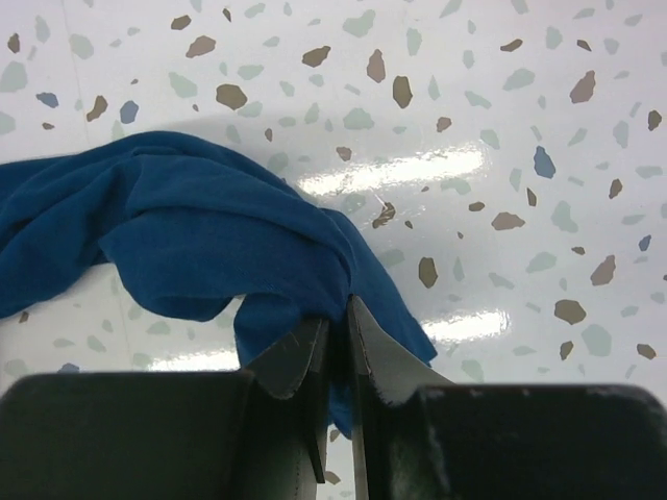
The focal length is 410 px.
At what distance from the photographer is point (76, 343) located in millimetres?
288

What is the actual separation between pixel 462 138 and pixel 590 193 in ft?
0.298

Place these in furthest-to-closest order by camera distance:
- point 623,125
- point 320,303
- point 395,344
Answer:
point 623,125 > point 320,303 > point 395,344

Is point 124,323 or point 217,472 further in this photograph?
point 124,323

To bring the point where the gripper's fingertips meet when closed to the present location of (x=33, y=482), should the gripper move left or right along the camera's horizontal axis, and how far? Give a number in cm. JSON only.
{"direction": "left", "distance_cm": 2.0}

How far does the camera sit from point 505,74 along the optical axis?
0.857 ft

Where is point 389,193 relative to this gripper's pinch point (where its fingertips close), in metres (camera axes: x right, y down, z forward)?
(0.033, -0.060, 0.121)

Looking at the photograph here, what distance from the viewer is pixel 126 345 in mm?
286

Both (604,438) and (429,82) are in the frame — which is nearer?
(604,438)

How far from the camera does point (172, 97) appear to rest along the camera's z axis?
272mm

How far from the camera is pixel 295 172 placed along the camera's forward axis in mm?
272

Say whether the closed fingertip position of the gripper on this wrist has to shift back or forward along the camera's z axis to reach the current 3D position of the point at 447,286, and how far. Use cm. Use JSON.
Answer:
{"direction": "forward", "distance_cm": 12.4}

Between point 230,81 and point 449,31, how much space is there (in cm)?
14.6

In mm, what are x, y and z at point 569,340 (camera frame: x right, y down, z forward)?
(152, 56, 272)

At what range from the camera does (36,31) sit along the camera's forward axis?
27.2 centimetres

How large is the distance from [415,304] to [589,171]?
14.2 cm

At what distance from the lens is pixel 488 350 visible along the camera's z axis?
275mm

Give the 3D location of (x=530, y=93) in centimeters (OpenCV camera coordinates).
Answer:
(12.2, -10.5, 26.1)

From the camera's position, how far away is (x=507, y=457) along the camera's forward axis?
0.097 feet

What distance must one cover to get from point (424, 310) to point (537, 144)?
0.131m

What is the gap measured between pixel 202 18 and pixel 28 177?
0.157 metres

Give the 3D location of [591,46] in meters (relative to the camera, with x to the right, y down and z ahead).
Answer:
(0.159, -0.134, 0.257)

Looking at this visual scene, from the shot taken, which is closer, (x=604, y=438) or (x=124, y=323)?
(x=604, y=438)

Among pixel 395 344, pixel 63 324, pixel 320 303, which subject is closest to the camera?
pixel 395 344

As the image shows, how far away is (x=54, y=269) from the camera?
10.25 inches

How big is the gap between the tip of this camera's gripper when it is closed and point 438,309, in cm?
14.3

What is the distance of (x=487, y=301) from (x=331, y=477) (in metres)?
0.164
